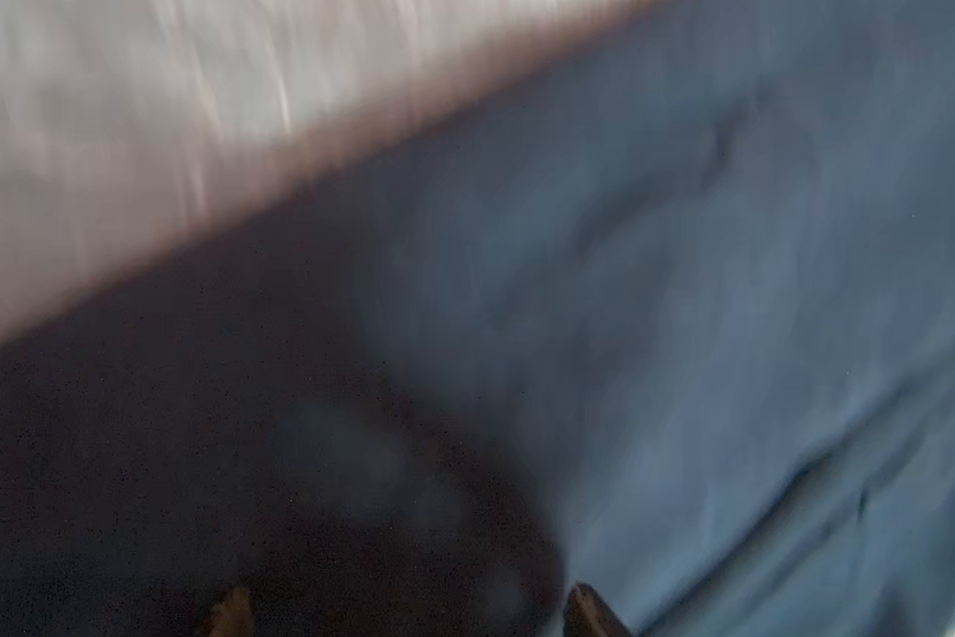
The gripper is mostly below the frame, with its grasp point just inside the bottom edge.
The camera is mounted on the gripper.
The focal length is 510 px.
Q1. Which gripper-frame move puts the fingers right at the cloth at column 870, row 360?
[A] left: 12.8 centimeters, up: 1.8 centimeters, forward: 5.6 centimeters
[B] right: 12.8 centimeters, up: 1.8 centimeters, forward: 5.6 centimeters
A1. B

